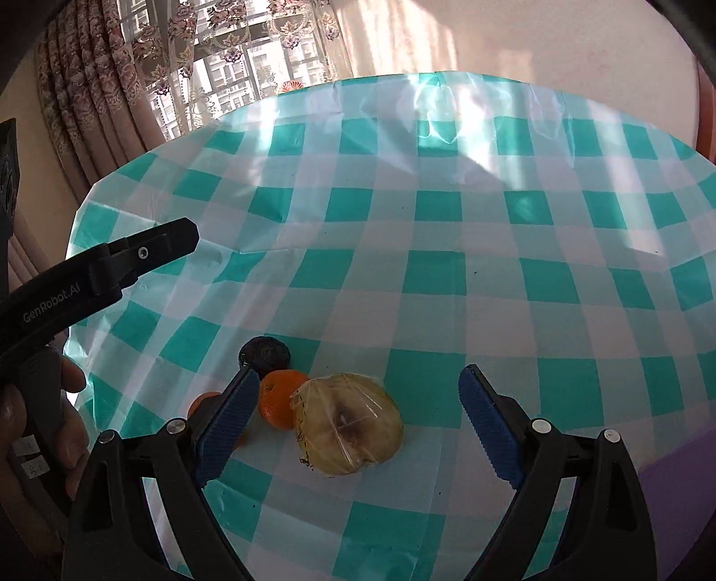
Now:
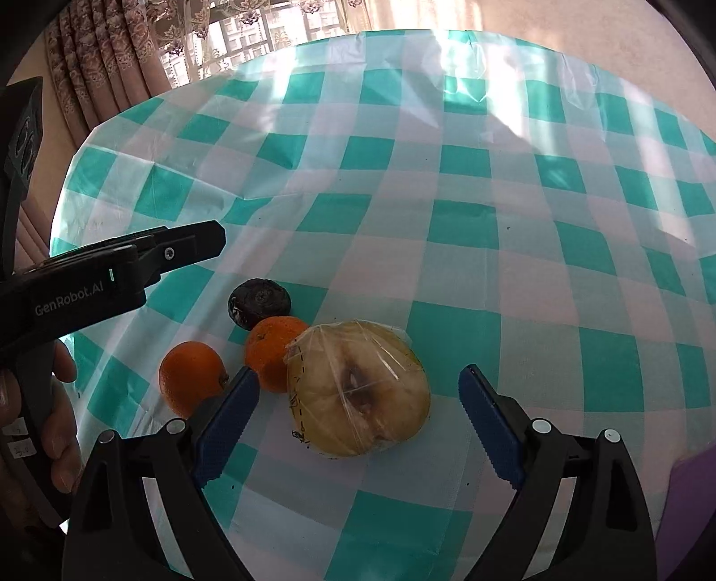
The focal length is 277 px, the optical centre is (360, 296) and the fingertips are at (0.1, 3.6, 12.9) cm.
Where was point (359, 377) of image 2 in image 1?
[347, 416]
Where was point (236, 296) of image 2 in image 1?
[245, 352]
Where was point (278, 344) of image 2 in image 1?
[283, 393]
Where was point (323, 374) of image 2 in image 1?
[320, 415]
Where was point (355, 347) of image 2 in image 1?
[343, 393]
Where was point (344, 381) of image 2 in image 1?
[336, 419]
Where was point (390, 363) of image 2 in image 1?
[370, 404]
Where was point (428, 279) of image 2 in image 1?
[404, 328]
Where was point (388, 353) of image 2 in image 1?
[368, 397]
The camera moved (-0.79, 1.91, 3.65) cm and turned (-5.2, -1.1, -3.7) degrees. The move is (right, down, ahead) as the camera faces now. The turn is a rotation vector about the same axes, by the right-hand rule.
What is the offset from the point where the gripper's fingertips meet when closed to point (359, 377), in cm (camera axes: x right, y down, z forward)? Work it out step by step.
Same point in image 1: (347, 416)
Lens distortion: too large to triangulate
Estimated depth ≈ 11.1 cm
Right of the camera ≈ 0.0 cm
Down from the camera ≈ 3.4 cm
Offset = (right, down, depth) - fingertips = (0.0, 3.4, 11.1) - (0.1, 3.6, 12.9) = (-0.1, -0.2, -1.8) cm
Would closing now pinch that exact spot? yes
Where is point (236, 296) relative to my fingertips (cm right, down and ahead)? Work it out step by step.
Same point in image 1: (245, 352)
Lens distortion: too large to triangulate
Estimated depth ≈ 15.8 cm
Right of the camera ≈ -7.6 cm
Down from the camera ≈ 0.0 cm
Offset = (right, down, depth) - fingertips = (-7.6, 0.0, 15.8) - (0.1, 3.6, 12.9) = (-7.7, -3.6, 2.9) cm
Would closing now pinch that exact spot? no
